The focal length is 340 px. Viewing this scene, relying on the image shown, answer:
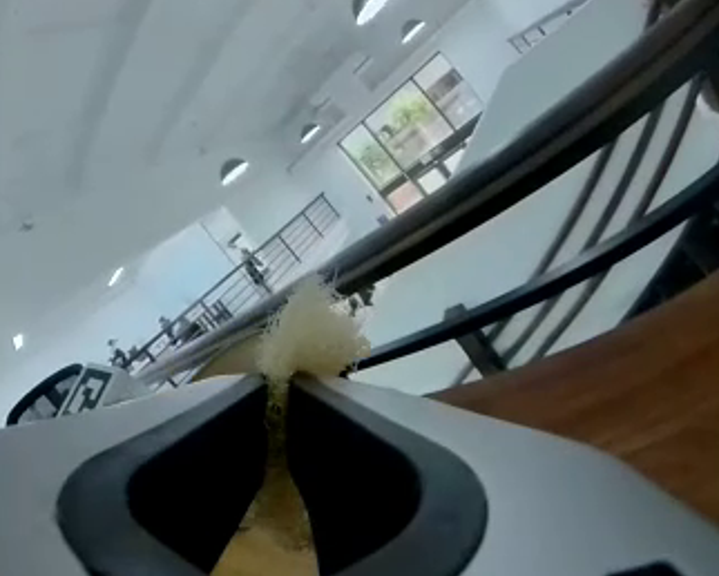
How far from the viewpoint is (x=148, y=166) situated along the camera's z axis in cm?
470.9

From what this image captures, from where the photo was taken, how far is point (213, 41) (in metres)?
3.308

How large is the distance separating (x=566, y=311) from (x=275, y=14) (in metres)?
4.898

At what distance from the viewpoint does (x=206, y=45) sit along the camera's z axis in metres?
3.305

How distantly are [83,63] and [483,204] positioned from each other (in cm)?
387.1

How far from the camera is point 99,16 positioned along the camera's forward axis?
1782 millimetres

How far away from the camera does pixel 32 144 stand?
237.1 cm

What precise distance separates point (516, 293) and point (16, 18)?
3.424m

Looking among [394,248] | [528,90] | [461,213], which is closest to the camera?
[461,213]

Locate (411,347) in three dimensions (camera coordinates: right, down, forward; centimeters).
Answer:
(10.9, 12.3, 72.6)

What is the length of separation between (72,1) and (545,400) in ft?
11.844

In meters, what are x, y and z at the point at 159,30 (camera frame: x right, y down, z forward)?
(-2.112, -2.812, 2.549)

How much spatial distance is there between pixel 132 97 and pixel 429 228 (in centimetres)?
457.1

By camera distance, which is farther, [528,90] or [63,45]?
[63,45]

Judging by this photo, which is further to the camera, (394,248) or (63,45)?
(63,45)

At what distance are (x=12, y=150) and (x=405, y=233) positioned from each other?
4263mm

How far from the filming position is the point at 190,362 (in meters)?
1.060

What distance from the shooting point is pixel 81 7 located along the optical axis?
1549 millimetres

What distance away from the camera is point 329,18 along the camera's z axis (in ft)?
14.639

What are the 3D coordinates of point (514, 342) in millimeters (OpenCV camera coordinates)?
(1085, 401, 2401)

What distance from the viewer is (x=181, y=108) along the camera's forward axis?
4062 millimetres

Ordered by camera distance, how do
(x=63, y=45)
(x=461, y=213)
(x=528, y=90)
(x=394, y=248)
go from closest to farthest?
(x=461, y=213) < (x=394, y=248) < (x=528, y=90) < (x=63, y=45)

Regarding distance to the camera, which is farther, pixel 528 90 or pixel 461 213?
pixel 528 90
